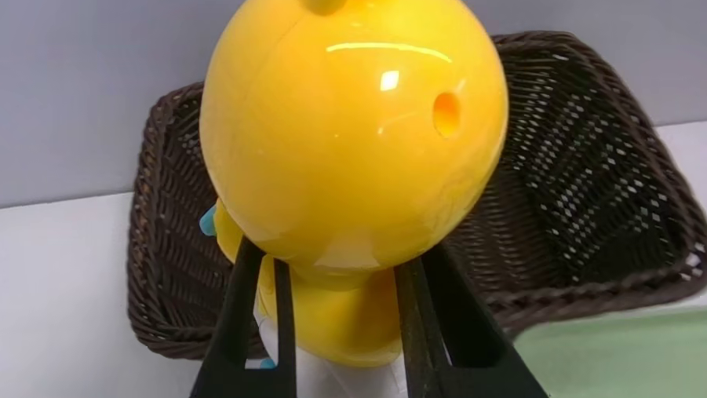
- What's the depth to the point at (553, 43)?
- 0.346 metres
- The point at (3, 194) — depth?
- 0.420 metres
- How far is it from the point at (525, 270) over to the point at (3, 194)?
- 0.436 metres
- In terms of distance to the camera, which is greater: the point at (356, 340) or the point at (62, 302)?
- The point at (62, 302)
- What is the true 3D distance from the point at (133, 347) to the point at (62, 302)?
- 0.079 metres
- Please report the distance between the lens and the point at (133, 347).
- 0.344 metres
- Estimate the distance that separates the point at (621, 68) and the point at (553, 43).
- 0.080 metres
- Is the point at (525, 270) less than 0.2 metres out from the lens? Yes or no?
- No
